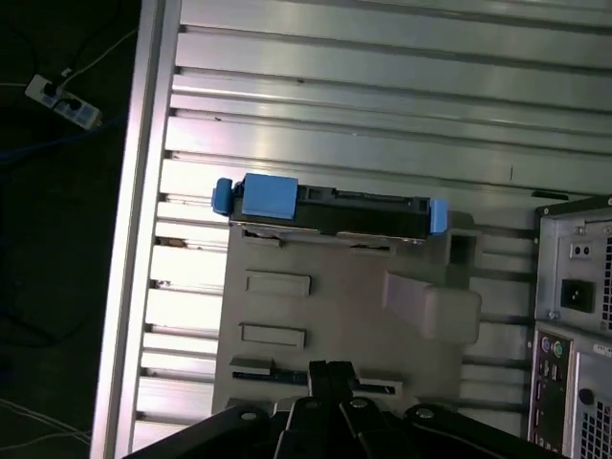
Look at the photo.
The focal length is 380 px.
> Which is horizontally closer to the image's left edge, the power strip or the disk?
the power strip
> If you scatter-plot the objects' pixel coordinates on matplotlib's default y-up axes without inverting them, which of the power strip or the disk is plotted higher?
the disk
> Imagine walking toward the camera from a point far beyond both objects along its line of sight. Which would you reach first, the disk or the power strip?
the power strip
> Sweeping the disk farther from the power strip: fingers go on which side of the disk, left or right, in the camera view?
left
> In a depth map from this camera where larger values mean farther, would the power strip have a larger value than the disk?
yes
